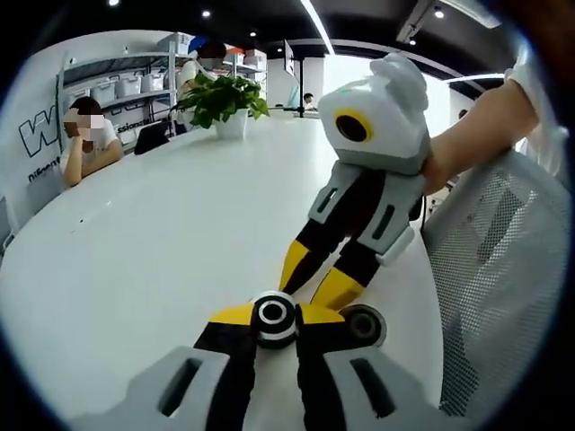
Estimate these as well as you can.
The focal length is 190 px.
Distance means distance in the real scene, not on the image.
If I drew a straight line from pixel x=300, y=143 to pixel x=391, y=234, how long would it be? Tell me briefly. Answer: About 60.1 cm apart.
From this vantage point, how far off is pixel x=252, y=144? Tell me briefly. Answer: It's about 63.2 cm away.
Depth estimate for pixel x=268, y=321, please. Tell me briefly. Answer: Approximately 11.5 cm.
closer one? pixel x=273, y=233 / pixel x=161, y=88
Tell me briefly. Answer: Pixel x=273, y=233 is in front.
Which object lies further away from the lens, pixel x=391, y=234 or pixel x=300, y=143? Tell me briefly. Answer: Pixel x=300, y=143 lies farther out.
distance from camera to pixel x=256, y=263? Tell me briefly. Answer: Maybe 18.6 cm.
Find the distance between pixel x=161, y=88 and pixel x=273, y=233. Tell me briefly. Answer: That's roughly 255.7 cm.
